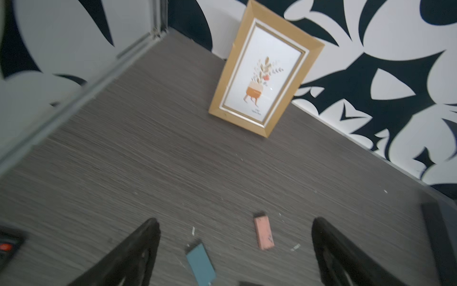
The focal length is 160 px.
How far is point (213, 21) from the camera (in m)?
0.414
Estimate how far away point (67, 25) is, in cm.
25.1
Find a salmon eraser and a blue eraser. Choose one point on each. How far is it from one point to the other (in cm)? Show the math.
Salmon eraser: at (260, 221), depth ≈ 28.2 cm
Blue eraser: at (197, 256), depth ≈ 22.6 cm
Difference across the image ≈ 10.2 cm
Depth difference = 28.2 - 22.6 = 5.6 cm
Distance = √(difference across the image² + depth difference²) = √(10.2² + 5.6²) = 11.6 cm
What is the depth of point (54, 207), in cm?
20.2
